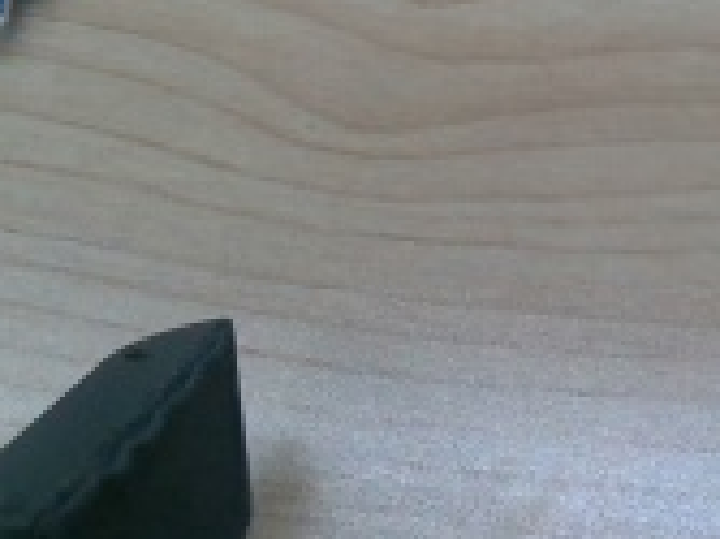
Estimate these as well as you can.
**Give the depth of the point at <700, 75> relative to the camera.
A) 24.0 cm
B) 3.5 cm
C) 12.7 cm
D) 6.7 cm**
C)

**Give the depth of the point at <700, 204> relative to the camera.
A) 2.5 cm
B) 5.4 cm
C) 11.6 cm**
C)

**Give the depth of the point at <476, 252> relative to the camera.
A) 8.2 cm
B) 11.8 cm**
B)

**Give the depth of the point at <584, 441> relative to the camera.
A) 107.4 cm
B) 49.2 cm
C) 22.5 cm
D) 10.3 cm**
D)

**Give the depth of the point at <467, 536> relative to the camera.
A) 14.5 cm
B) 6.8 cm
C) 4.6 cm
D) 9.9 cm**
D)

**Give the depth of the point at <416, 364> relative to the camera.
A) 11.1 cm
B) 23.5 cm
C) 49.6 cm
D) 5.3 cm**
A)

